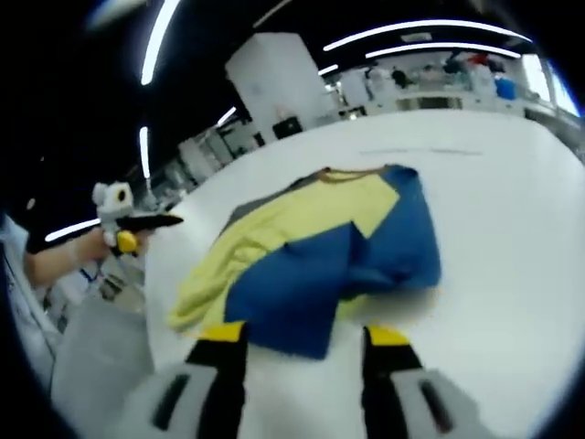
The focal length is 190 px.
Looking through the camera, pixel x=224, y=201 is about 59.4 centimetres away.
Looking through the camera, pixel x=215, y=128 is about 466.1 centimetres away.
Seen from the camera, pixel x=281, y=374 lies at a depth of 12.2 centimetres.
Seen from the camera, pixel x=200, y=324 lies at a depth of 20.0 centimetres.
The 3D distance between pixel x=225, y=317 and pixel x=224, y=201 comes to 52.4 centimetres.
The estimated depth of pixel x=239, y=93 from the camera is 253.1 centimetres.
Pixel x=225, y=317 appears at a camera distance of 14.1 centimetres.
